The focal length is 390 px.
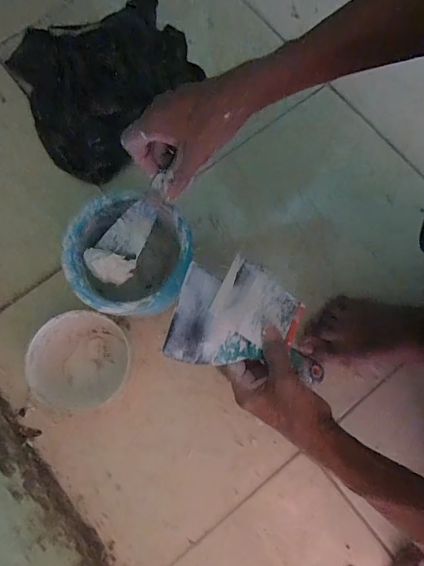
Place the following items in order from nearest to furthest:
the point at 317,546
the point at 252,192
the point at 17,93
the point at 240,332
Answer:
the point at 240,332
the point at 317,546
the point at 252,192
the point at 17,93

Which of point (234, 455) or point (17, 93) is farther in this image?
point (17, 93)

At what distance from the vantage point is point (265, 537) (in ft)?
1.536

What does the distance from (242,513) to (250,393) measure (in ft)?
0.667

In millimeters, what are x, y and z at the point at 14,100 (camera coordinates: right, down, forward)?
(-321, -296, 642)

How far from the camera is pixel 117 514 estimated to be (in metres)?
0.475

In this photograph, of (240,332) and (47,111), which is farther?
(47,111)

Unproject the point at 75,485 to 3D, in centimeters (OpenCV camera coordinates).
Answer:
(-17.2, 25.6, 48.3)

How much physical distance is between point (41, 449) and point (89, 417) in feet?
0.239

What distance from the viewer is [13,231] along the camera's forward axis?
0.587m

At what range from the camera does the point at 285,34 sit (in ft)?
2.312

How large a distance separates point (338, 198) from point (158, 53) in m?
0.371

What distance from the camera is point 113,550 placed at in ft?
1.521

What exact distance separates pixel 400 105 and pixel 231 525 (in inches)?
25.03

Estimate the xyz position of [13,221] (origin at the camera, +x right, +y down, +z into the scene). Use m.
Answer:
(-0.300, -0.093, 0.591)

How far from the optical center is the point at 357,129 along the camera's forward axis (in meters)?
0.615

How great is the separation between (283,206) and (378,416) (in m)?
0.318

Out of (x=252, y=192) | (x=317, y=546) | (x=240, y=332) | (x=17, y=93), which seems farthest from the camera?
(x=17, y=93)

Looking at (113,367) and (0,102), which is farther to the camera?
(0,102)

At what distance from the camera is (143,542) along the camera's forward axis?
1.535 feet

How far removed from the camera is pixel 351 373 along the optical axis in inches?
20.15

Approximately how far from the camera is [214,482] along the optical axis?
487 mm

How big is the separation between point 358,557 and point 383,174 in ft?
1.737
